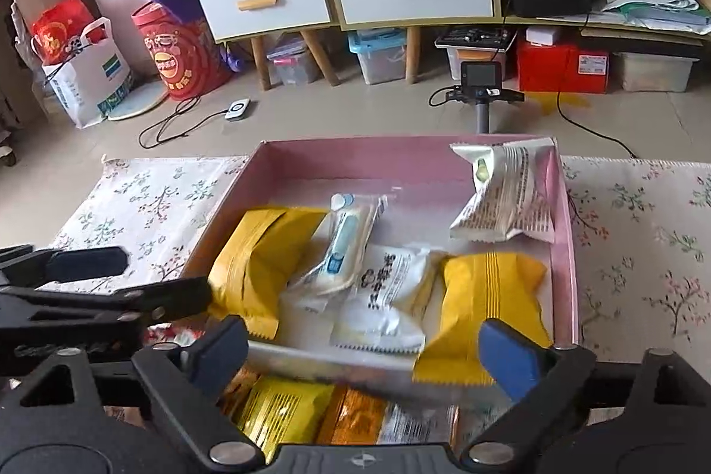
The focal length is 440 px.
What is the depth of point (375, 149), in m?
0.360
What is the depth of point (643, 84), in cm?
91.1
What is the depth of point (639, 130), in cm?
83.9
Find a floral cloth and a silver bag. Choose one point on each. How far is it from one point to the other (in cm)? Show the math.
Floral cloth: at (709, 262), depth: about 25.3 cm
Silver bag: at (507, 196), depth: about 28.4 cm
Difference in the image plane: about 16.6 cm
Depth difference = 28.4 - 25.3 = 3.1 cm
Distance = sqrt(difference in the image plane^2 + depth difference^2) = sqrt(16.6^2 + 3.1^2) = 16.9 cm
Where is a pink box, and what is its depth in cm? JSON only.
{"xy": [566, 226], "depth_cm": 25.2}
